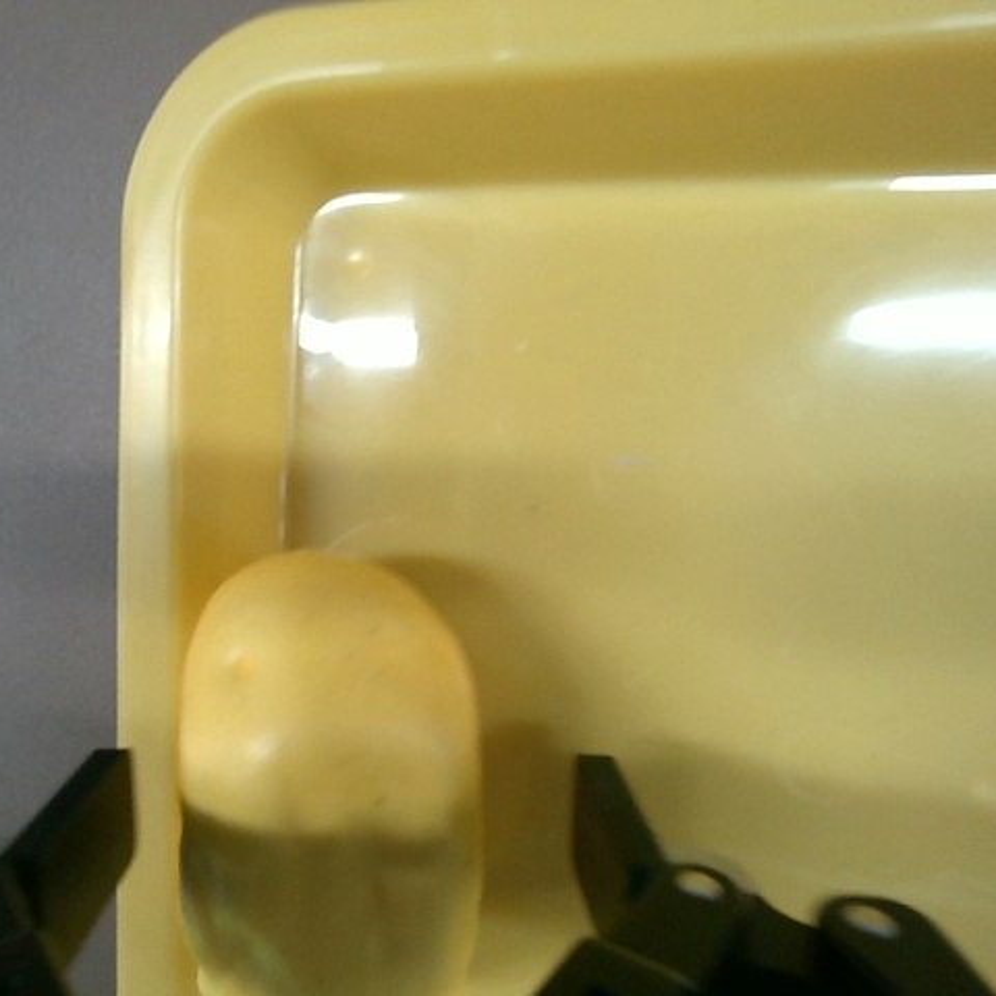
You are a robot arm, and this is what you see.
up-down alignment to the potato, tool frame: Up: 0.02 m
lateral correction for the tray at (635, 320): Right
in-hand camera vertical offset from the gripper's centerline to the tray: Up: 0.10 m
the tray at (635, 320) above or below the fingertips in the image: Above
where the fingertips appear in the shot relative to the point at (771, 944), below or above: Above
